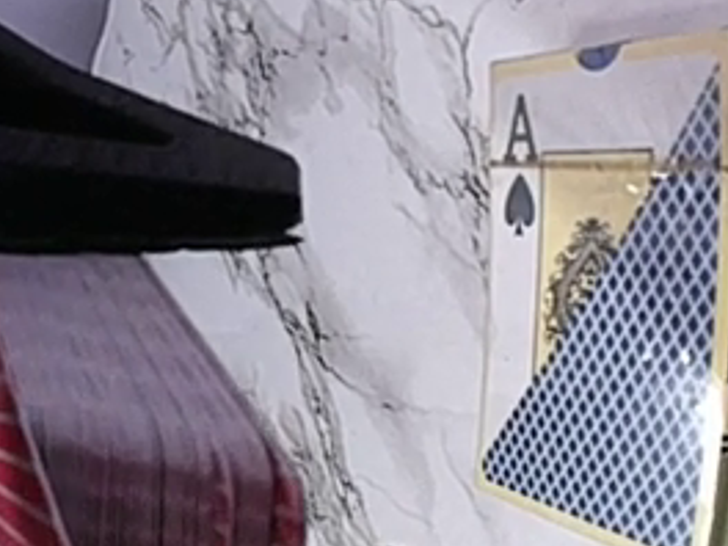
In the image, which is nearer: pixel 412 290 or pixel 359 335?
pixel 412 290

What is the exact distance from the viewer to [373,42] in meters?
0.271

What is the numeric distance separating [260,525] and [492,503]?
0.173 meters

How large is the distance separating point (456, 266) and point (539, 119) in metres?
0.066

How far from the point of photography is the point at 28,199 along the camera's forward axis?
0.083 metres

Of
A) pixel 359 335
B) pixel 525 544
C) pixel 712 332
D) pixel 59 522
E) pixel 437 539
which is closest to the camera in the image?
pixel 59 522

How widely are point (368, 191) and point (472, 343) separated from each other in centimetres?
6.3

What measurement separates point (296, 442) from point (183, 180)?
0.238 m

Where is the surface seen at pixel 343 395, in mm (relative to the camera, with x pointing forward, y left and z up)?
(292, 6, -37)

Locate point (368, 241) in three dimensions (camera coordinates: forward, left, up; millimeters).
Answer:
(278, -1, 9)

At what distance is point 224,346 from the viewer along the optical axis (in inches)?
14.54

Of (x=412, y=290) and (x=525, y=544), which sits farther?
(x=412, y=290)

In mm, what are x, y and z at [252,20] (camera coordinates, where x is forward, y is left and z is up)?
(342, 40, 93)

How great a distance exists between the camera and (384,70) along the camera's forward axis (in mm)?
267

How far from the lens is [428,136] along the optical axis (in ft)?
0.820

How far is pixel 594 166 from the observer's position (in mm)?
171

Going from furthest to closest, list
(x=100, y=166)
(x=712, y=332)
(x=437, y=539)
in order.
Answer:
(x=437, y=539), (x=712, y=332), (x=100, y=166)

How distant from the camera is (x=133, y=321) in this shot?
0.259 feet

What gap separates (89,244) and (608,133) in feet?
0.357

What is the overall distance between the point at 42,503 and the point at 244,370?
0.960ft

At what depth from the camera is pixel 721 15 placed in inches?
6.54

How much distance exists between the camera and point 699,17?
171mm
